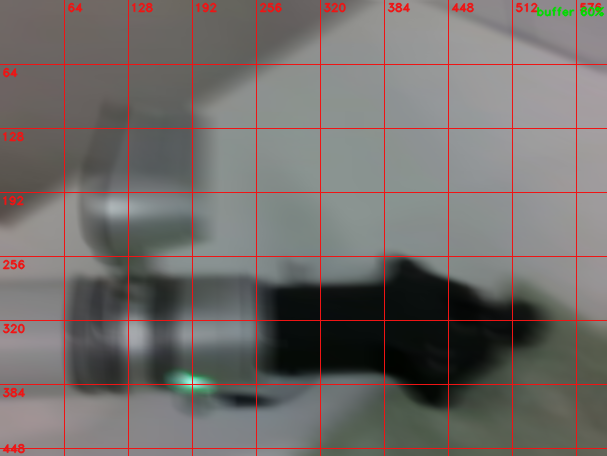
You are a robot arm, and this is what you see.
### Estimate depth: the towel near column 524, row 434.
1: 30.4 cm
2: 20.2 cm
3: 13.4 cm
1

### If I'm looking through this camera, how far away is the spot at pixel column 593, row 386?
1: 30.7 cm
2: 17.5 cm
1

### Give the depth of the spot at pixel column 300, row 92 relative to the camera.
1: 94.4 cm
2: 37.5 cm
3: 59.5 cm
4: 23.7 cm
3

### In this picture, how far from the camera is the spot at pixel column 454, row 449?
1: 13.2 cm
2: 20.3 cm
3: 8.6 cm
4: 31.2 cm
4

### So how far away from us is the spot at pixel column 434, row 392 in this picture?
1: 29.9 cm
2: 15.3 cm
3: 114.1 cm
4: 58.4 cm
1

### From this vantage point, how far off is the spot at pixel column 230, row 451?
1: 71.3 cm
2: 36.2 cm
2

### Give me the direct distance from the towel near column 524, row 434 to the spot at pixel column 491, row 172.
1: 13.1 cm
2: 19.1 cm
2

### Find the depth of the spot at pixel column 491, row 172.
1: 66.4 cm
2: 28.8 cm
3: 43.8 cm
3

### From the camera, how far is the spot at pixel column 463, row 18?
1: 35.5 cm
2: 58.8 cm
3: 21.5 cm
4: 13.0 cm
2

